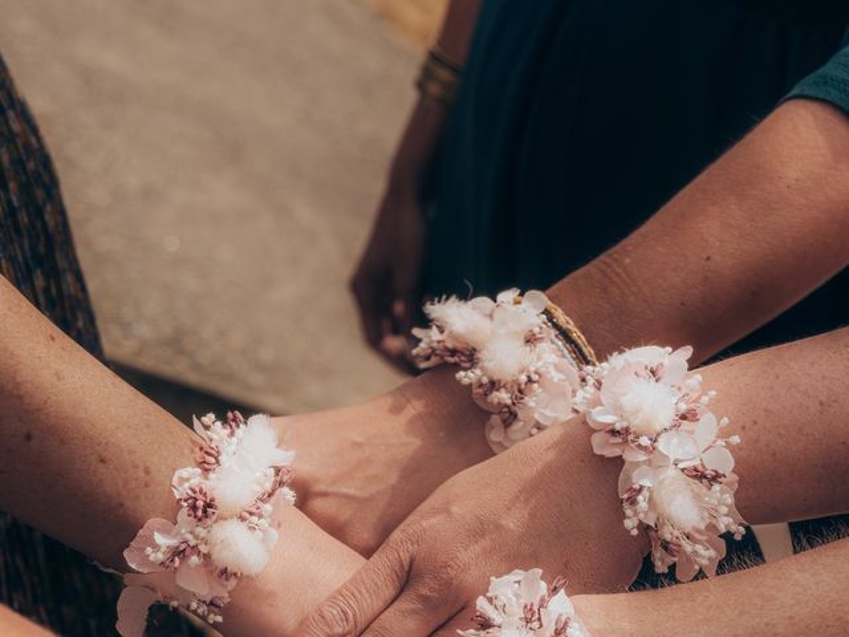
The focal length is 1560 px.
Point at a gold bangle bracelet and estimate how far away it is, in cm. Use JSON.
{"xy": [568, 336], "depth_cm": 60.6}
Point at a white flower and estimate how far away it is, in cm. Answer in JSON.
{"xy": [462, 321], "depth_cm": 60.7}
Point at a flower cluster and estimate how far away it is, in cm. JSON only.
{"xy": [665, 455], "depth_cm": 54.3}
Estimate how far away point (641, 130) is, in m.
0.666
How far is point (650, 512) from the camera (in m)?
0.544
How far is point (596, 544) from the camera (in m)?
0.557
